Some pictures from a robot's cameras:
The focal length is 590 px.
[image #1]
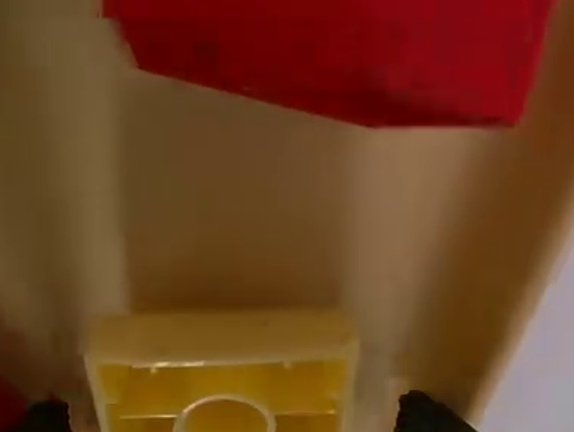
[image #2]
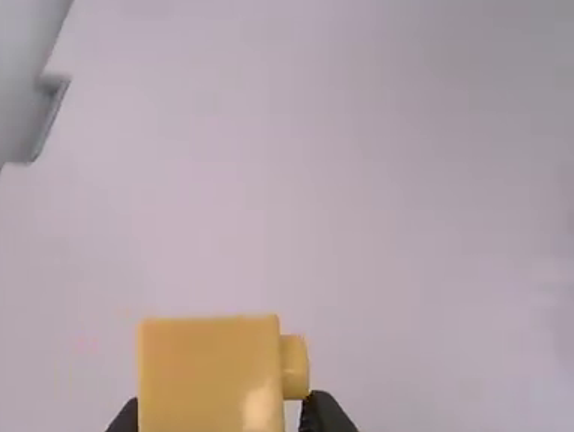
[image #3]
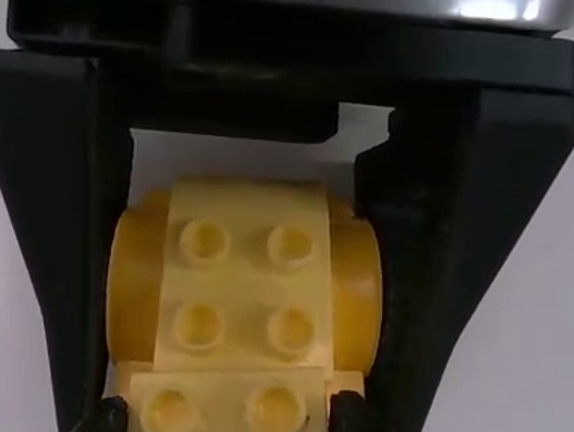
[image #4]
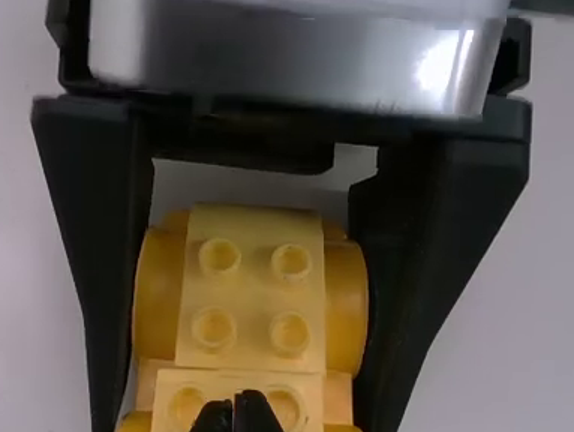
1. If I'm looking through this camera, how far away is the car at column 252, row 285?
About 131 mm.
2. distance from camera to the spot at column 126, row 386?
142 mm.
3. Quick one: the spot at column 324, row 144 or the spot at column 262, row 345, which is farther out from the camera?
That would be the spot at column 324, row 144.
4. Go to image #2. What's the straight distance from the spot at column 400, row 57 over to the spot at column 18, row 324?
Estimated: 257 mm.
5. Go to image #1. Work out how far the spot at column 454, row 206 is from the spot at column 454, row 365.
Best guess: 32 mm.
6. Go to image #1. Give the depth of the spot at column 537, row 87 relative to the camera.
Depth: 80 mm.
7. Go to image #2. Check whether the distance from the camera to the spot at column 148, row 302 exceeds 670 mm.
No
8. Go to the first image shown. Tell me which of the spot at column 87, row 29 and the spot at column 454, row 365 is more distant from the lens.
The spot at column 454, row 365 is farther.
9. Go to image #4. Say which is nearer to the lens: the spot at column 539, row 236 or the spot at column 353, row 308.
The spot at column 353, row 308.
